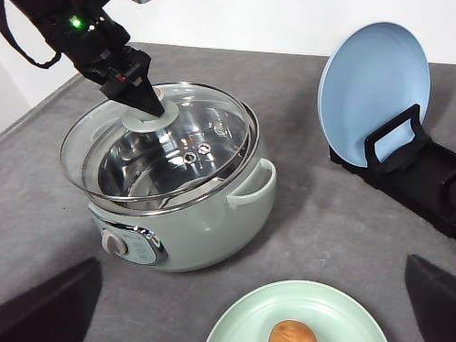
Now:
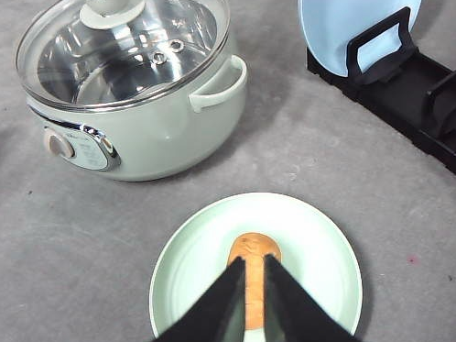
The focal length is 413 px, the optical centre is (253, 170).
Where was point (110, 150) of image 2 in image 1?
[158, 245]
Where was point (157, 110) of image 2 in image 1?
[200, 211]
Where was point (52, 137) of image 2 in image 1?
[110, 238]
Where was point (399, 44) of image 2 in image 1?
[413, 135]
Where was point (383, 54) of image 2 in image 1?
[398, 145]
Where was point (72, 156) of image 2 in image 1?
[126, 253]
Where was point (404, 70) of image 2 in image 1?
[420, 158]
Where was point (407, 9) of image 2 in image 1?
[417, 106]
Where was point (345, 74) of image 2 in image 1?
[365, 165]
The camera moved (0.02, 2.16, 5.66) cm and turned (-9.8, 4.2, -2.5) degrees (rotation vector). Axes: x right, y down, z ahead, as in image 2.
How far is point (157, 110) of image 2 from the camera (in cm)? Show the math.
In image 1: (200, 211)
Lens distortion: small
Corrected for the turn = (200, 211) rotated by (9.8, -4.2, 2.5) degrees = (169, 137)
Parallax in y = 137 - 110 = 27 px
Pixels from centre = 137 - 170 = -33 px
Depth = (focal length * move down - pixels from centre * move ahead) / parallax = (413 * 2.16 - (-33) * 5.66) / 27 = (892.08 - (-186.78)) / 27 = 1078.86 / 27 = 40.0 cm
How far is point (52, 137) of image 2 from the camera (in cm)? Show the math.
In image 1: (110, 238)
Lens distortion: small
Corrected for the turn = (110, 238) rotated by (9.8, -4.2, 2.5) degrees = (76, 161)
Parallax in x = 76 - 52 = 24 px
Pixels from centre = 76 - 253 = -177 px
Depth = (focal length * move right - pixels from centre * move ahead) / parallax = (413 * 0.02 - (-177) * 5.66) / 24 = (8.26 - (-1001.82)) / 24 = 1010.08 / 24 = 42.1 cm
